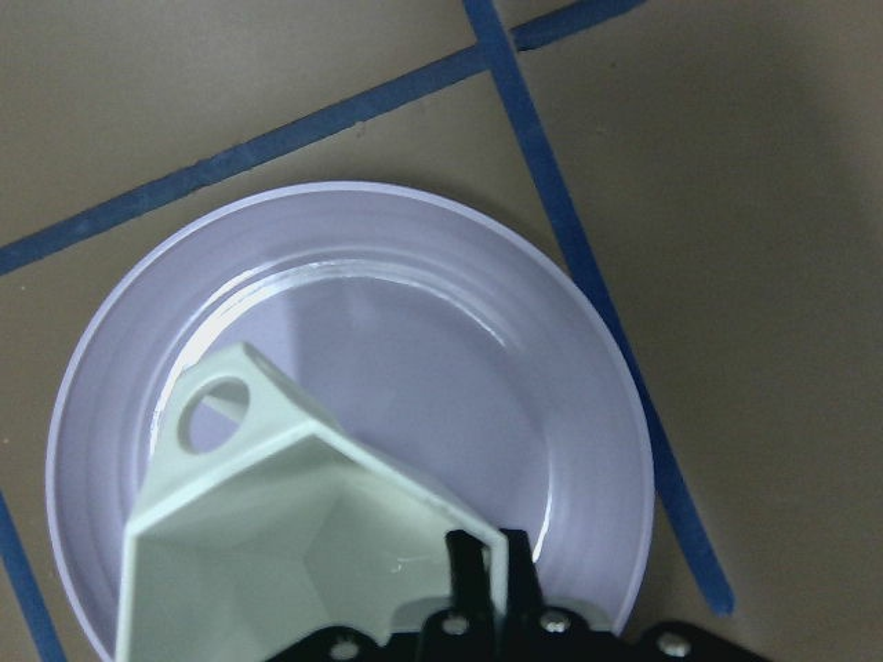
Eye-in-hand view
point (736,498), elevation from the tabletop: 0cm
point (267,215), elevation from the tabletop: 2cm
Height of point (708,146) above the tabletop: 0cm
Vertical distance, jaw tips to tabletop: 7cm
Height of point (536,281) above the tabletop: 2cm
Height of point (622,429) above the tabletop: 2cm
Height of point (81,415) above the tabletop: 2cm
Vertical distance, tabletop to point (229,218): 2cm
